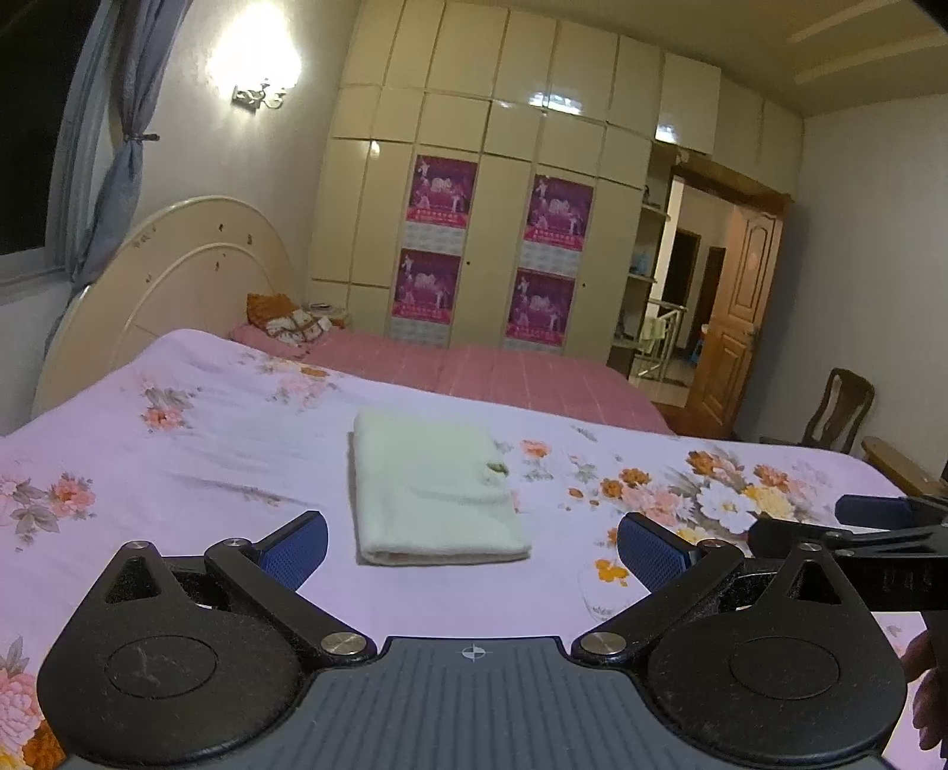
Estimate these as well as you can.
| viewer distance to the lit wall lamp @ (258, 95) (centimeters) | 138 |
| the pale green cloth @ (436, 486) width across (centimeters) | 19 |
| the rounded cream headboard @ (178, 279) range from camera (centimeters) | 131 |
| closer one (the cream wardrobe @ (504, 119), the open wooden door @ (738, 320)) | cream wardrobe |
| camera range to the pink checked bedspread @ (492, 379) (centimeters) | 192 |
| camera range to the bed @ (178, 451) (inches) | 20 |
